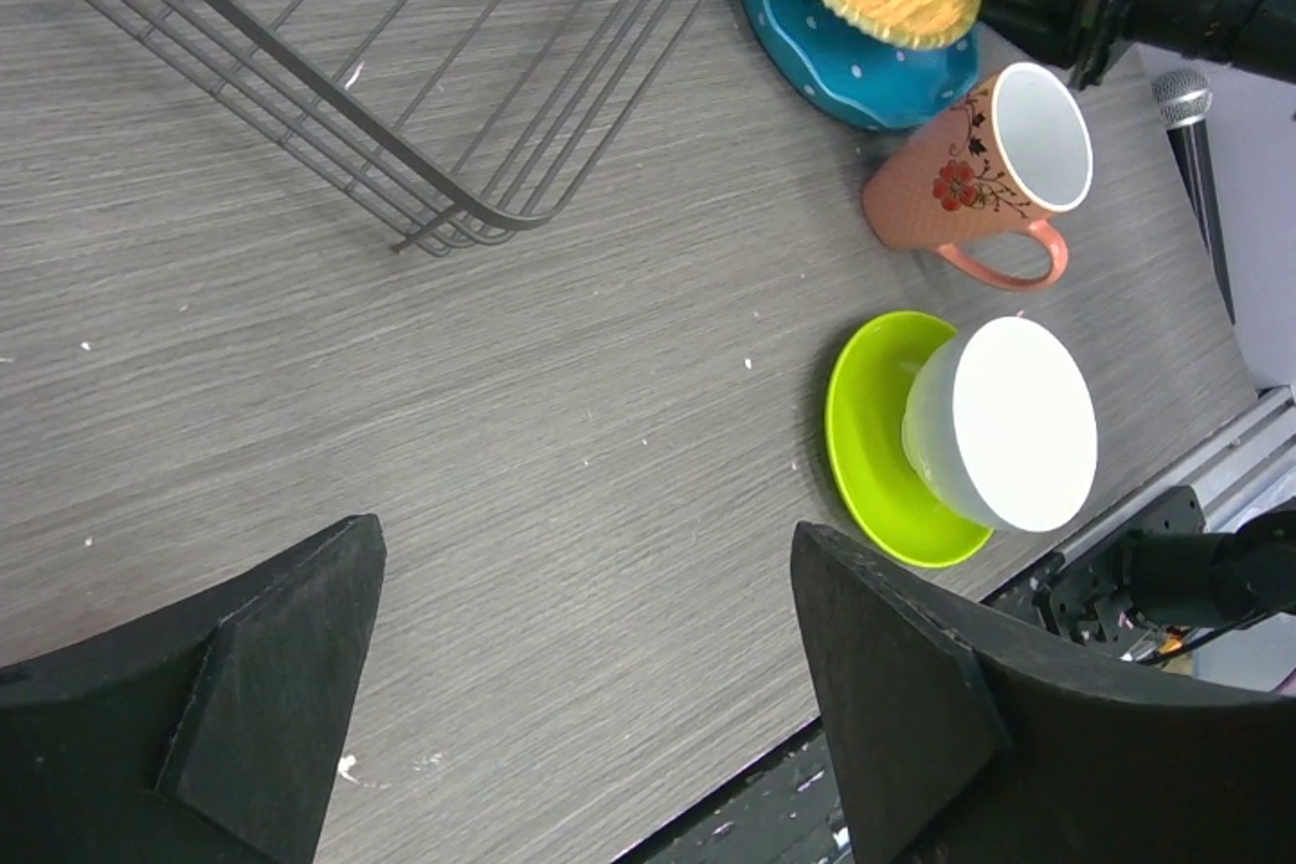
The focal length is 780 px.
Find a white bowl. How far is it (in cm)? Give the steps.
Position in the image: (998, 431)
Opposite edges: (999, 319), (999, 528)
Apparent span = 528 − 319 = 209 px
True span ≈ 11.3 cm
Depth = focal length × true span ÷ apparent span = 780 × 11.3 ÷ 209 = 42.2 cm
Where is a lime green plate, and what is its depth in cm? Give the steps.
Position in the image: (913, 526)
Opposite edges: (878, 318), (922, 565)
Apparent span = √((922 − 878)² + (565 − 318)²) = 251 px
True span ≈ 14.4 cm
Depth = focal length × true span ÷ apparent span = 780 × 14.4 ÷ 251 = 44.7 cm
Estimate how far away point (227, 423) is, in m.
0.31
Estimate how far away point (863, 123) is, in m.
0.48
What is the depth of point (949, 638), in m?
0.09
